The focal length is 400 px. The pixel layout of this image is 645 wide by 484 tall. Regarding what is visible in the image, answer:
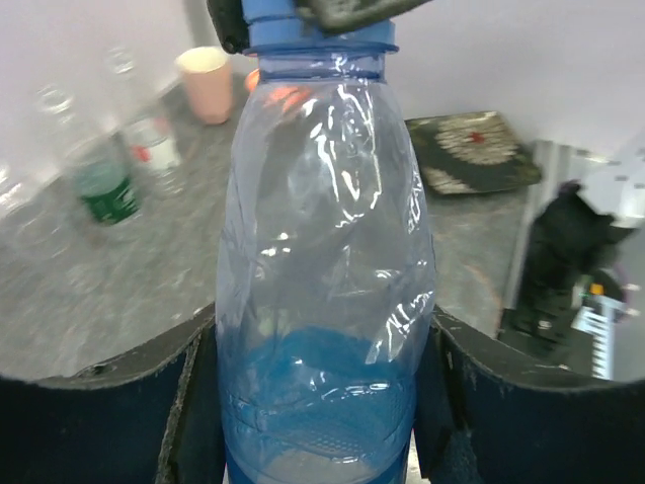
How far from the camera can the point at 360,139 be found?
80 mm

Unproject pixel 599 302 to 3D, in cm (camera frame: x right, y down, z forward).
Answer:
(36.7, 8.0, 51.3)

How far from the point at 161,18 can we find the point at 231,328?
87.1 cm

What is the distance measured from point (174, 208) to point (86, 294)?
0.17 m

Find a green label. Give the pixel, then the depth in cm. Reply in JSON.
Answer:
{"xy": [107, 181], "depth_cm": 48.3}

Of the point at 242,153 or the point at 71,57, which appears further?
the point at 71,57

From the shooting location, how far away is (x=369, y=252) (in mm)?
82

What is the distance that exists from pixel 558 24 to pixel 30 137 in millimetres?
826

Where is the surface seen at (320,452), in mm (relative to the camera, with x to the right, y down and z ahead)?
(0, 47, 88)

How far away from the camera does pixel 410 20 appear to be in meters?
0.67

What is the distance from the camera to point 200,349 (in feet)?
0.31

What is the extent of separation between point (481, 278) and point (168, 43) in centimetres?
75.0

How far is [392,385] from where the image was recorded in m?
0.09

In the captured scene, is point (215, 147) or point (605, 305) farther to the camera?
point (215, 147)

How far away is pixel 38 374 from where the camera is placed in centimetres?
45.3

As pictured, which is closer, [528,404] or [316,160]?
[528,404]

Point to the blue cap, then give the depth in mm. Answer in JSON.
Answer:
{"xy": [287, 24], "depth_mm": 75}

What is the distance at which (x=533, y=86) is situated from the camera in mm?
661

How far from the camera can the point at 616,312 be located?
504 mm
